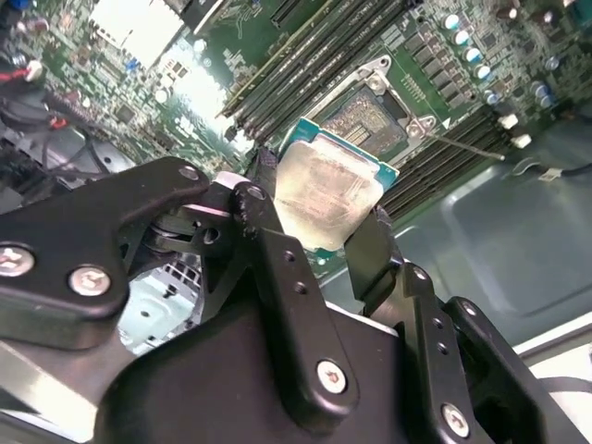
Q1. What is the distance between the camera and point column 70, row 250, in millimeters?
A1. I'd say 63 millimeters.

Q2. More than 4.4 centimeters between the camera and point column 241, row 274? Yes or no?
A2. yes

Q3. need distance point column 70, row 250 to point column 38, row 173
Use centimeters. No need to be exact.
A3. Around 23 centimeters, point to point.

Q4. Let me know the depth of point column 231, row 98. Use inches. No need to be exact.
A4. Roughly 10 inches.

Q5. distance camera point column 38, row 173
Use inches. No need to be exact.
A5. Close to 10 inches.

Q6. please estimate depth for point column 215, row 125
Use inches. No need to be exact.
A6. Roughly 11 inches.

